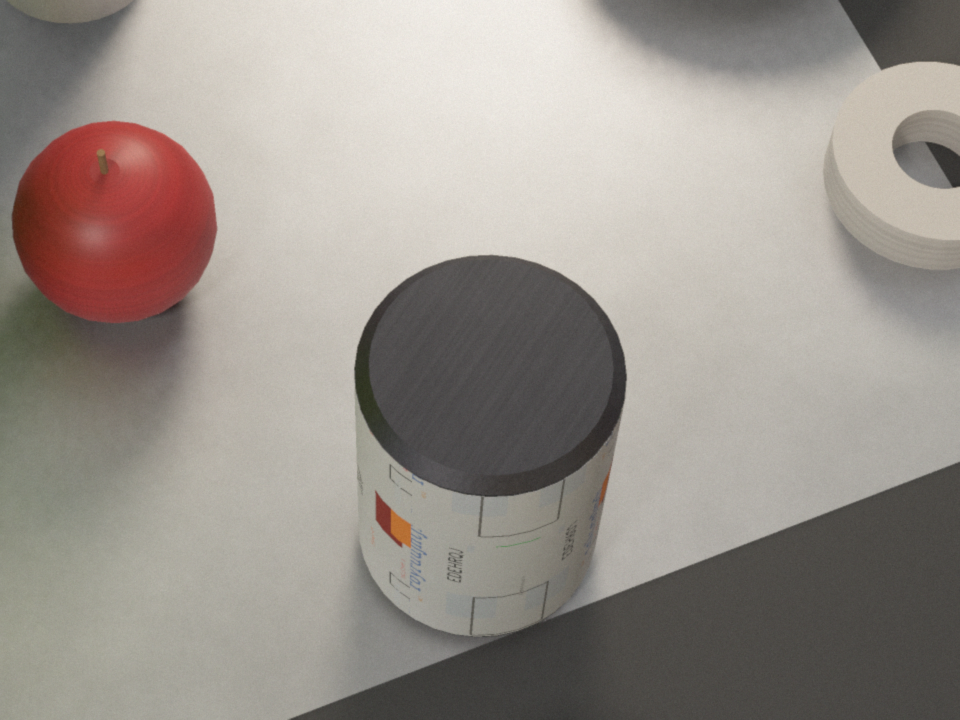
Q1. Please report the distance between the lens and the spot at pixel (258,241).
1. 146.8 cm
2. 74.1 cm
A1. 2

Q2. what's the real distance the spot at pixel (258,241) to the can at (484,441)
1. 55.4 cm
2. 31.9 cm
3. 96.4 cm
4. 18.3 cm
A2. 4

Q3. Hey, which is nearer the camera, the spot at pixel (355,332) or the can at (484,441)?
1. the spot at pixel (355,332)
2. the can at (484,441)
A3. 2

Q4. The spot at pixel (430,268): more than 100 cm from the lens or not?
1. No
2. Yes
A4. 1

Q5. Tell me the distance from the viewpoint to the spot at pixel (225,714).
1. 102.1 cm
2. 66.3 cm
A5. 2

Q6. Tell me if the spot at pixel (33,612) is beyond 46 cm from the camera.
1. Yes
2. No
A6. 1

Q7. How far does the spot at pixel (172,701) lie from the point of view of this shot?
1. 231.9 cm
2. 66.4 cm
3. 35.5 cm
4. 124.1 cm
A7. 2

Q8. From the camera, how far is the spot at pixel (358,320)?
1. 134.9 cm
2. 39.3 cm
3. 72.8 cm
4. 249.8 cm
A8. 3

